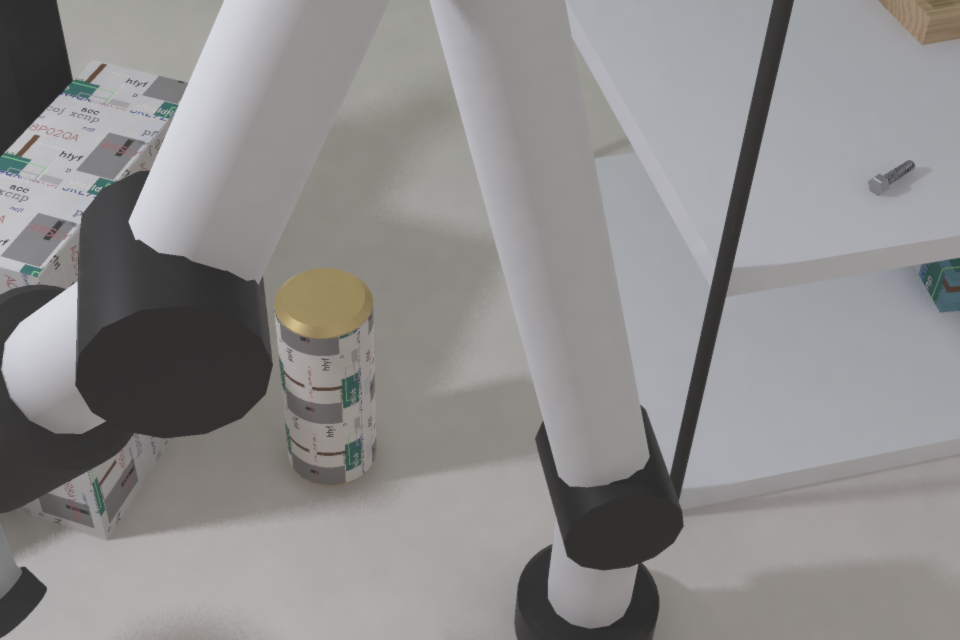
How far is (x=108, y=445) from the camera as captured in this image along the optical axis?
482mm

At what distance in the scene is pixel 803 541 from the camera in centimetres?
80.4

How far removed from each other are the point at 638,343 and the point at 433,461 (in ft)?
0.517

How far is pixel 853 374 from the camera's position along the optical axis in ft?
2.878

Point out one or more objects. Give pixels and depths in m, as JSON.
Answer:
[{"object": "can", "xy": [327, 374], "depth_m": 0.746}]

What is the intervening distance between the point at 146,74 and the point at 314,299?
0.509 feet

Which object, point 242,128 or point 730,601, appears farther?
point 730,601

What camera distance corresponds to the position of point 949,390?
0.871m

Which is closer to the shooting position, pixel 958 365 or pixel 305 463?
pixel 305 463

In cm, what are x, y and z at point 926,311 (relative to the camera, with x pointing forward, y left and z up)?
(92.1, -29.8, 0.6)

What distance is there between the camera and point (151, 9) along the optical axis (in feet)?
3.833

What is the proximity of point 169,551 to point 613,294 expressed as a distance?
35.2 centimetres

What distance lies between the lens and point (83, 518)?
777 mm

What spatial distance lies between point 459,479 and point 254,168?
44.9 cm

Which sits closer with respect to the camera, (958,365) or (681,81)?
(681,81)

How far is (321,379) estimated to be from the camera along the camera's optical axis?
0.748 meters

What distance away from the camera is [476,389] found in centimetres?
87.8

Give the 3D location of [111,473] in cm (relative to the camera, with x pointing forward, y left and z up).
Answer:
(76.9, 20.5, -8.6)
